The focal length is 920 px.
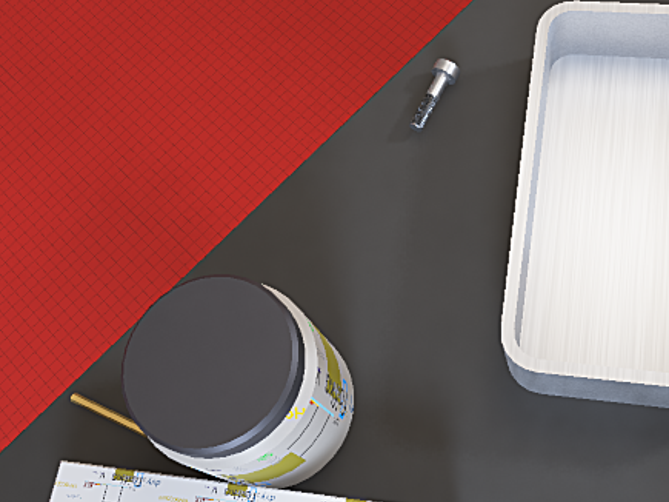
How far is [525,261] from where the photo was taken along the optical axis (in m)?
0.446

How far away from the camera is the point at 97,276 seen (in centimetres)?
149.2

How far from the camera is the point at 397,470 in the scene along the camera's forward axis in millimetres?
451

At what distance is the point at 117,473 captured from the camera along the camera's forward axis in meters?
0.443

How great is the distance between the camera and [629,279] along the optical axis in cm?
45.3

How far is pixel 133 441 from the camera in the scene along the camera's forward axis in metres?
0.489

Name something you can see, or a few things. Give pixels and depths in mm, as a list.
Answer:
- bolt (442, 79): 511 mm
- jar (237, 382): 382 mm

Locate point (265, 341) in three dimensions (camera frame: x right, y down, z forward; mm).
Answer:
(-28, 37, 385)

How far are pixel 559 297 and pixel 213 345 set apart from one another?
178 mm

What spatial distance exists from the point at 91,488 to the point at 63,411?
0.073 metres

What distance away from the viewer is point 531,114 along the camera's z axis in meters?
0.452

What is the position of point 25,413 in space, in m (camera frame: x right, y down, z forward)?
(-0.454, 0.239, 1.435)

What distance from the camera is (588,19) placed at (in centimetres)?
47.3
